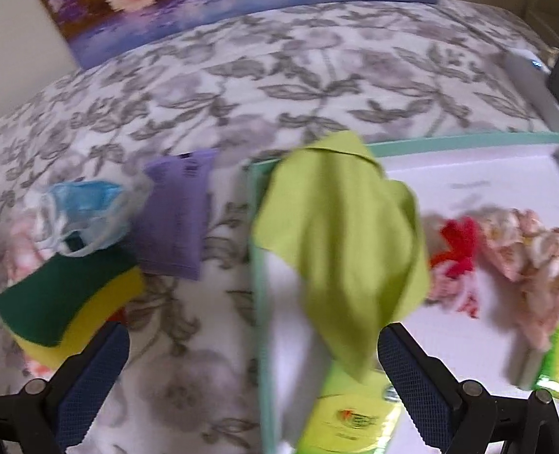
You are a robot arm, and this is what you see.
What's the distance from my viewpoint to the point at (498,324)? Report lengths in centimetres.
14.6
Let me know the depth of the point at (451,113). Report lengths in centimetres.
21.9
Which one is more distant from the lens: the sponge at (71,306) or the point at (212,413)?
point at (212,413)
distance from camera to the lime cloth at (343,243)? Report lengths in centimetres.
15.5
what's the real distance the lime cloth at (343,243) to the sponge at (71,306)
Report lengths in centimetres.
15.0
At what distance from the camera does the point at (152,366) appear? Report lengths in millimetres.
174
